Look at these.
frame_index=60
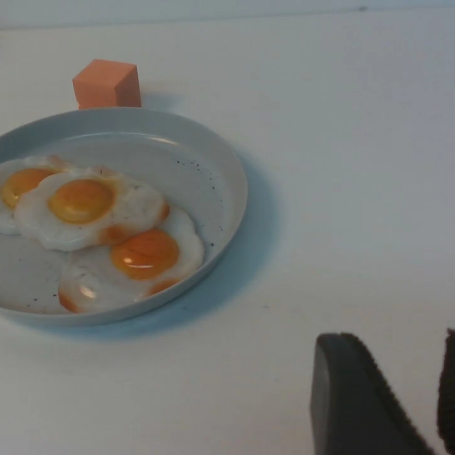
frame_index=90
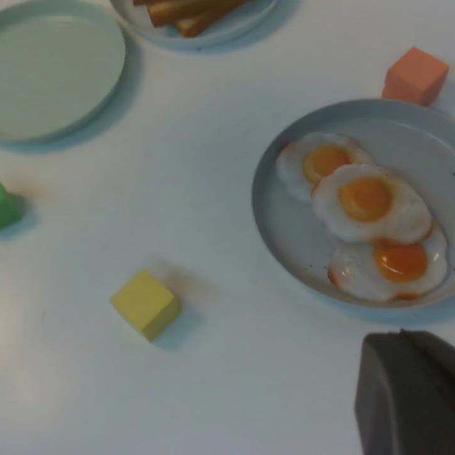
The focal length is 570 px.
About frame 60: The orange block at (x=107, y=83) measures 1.9 inches across.
